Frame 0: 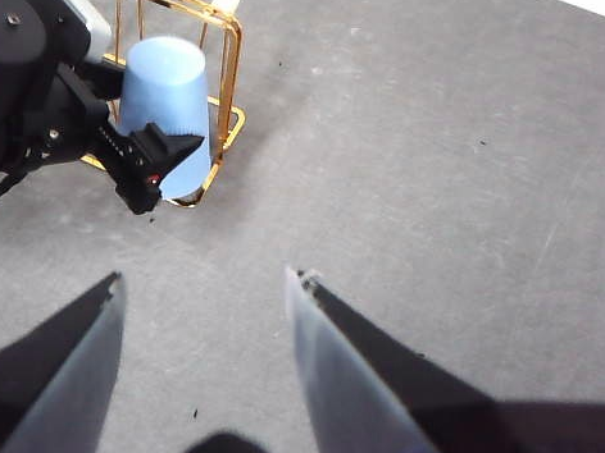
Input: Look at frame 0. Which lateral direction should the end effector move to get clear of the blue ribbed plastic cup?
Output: right
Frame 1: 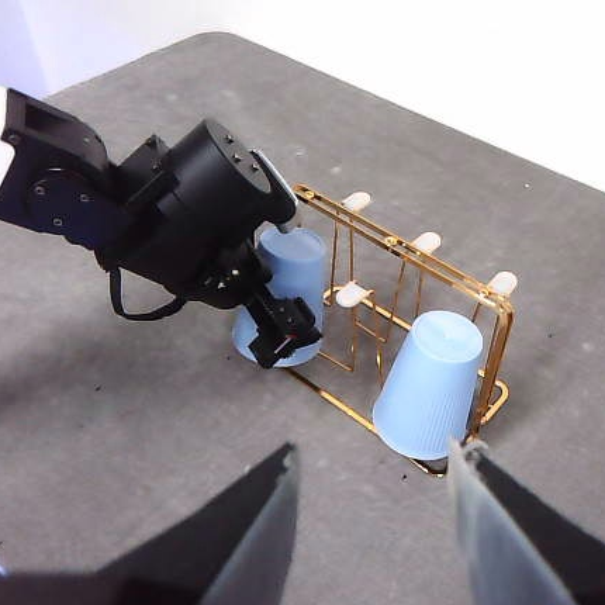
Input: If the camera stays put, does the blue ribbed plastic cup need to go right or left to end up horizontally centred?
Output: left
